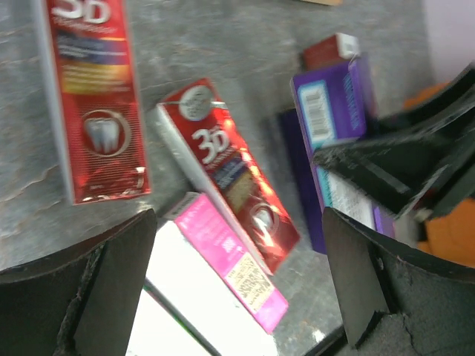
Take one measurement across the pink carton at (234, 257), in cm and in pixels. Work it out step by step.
Actual size ≈ 3.6 cm
Edge pixels: (217, 273), (246, 248)
Apparent size = √((246 − 217)² + (273 − 248)²) = 38 px
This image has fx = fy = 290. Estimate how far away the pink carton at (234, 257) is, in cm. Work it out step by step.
Depth = focal length × actual size ÷ apparent size = 290 × 3.6 ÷ 38 = 27.5 cm
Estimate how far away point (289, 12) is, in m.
0.387
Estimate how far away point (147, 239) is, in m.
0.136
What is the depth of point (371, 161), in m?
0.216
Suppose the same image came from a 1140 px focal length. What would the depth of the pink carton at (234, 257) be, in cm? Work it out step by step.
Depth = focal length × actual size ÷ apparent size = 1140 × 3.6 ÷ 38 = 108.0 cm
